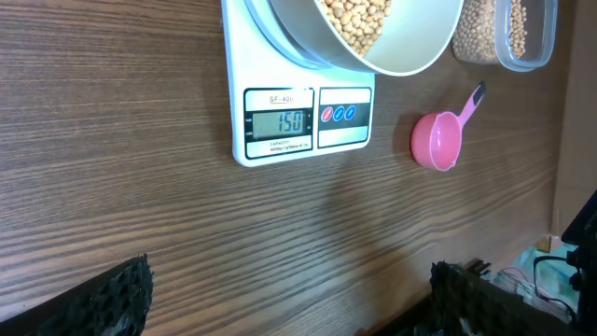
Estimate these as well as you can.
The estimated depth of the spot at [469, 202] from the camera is 496 millimeters.
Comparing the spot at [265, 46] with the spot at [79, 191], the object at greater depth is the spot at [265, 46].
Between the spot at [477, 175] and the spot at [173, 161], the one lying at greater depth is the spot at [477, 175].
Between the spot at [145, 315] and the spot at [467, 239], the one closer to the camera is the spot at [145, 315].
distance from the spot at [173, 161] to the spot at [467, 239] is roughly 492 millimeters
